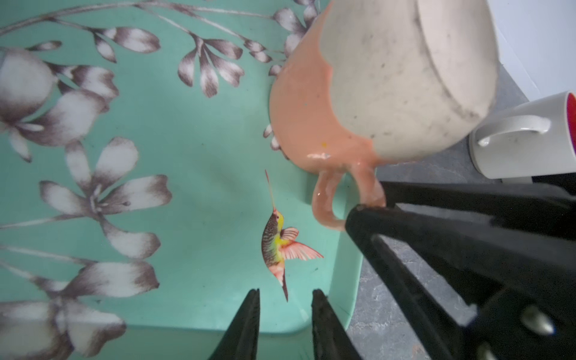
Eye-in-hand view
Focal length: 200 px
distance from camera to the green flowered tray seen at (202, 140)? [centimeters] Somewhere near 12 centimeters.
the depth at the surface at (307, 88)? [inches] Somewhere near 4 inches.
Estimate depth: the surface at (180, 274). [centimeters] Around 11 centimeters.
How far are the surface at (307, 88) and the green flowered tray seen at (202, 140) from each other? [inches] It comes to 3 inches.
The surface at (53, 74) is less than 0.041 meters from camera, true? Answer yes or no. No.
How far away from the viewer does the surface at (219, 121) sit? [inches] Maybe 5 inches.
